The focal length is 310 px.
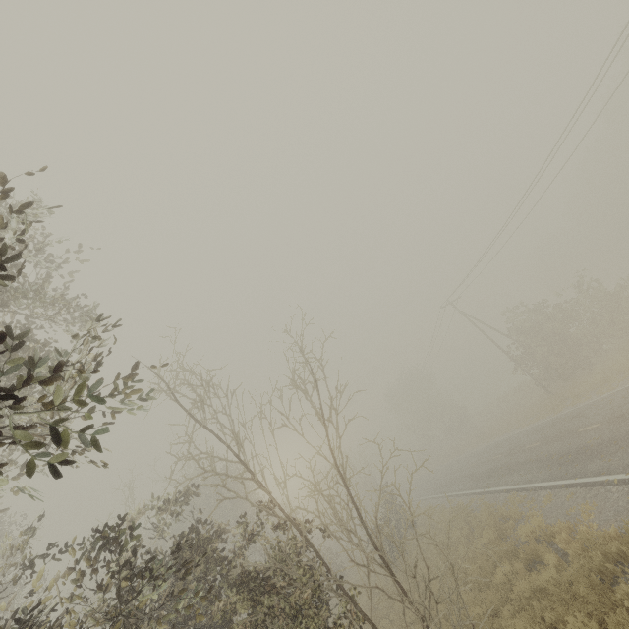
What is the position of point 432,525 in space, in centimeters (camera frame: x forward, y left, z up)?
(2108, -794, -1413)

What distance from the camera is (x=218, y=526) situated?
921 cm

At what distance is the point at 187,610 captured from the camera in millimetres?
5168

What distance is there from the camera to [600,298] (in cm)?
2344

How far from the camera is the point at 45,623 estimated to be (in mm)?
4891

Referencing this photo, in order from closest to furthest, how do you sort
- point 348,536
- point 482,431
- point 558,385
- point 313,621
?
point 313,621 < point 348,536 < point 558,385 < point 482,431

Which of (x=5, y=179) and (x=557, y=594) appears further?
(x=557, y=594)

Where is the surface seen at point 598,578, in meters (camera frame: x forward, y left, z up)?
(6.53, -5.88, -5.48)

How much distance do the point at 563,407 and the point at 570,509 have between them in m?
14.5

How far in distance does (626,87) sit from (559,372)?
112 feet

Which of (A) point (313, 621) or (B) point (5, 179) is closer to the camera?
(B) point (5, 179)

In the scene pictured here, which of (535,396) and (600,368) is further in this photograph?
(535,396)

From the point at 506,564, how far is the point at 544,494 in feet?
15.3

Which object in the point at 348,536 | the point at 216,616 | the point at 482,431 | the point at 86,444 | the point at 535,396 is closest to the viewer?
the point at 86,444

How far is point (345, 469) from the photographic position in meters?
8.71

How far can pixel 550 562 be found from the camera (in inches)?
333

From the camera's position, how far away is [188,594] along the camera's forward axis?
766 cm

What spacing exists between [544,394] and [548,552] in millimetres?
24968
